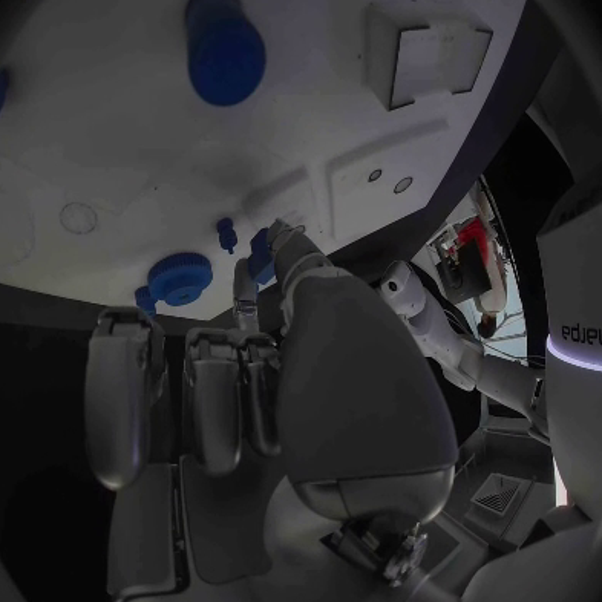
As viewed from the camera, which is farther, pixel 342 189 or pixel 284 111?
pixel 342 189

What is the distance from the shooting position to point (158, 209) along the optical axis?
0.105m

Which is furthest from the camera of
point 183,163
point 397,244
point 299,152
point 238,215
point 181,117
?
point 397,244

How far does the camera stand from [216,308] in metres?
0.290

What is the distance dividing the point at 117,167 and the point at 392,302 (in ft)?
1.308

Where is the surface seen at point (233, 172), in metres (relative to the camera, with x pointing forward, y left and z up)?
(0.114, 0.041, 0.064)

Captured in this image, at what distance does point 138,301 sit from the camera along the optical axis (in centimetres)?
15.5

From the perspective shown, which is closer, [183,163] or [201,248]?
[183,163]

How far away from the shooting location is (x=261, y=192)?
0.454 ft

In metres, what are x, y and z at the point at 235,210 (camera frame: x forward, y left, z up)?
(0.143, 0.049, 0.055)

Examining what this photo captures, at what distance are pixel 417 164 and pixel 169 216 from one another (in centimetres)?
21.2

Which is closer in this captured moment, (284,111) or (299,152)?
(284,111)

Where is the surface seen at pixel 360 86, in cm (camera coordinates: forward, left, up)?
(9.2, -3.6, 9.9)

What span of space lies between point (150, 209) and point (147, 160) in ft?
0.110

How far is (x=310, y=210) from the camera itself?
173mm

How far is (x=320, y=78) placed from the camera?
0.083 metres

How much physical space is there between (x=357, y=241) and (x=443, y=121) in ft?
0.611

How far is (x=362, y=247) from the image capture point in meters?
0.336

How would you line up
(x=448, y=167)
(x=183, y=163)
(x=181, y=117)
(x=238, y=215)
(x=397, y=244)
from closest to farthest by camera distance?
(x=181, y=117) < (x=183, y=163) < (x=238, y=215) < (x=448, y=167) < (x=397, y=244)

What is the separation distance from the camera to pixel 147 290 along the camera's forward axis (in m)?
0.159

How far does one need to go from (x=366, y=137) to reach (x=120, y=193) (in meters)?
0.160

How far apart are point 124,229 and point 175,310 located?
148 mm

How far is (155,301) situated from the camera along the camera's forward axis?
0.166m
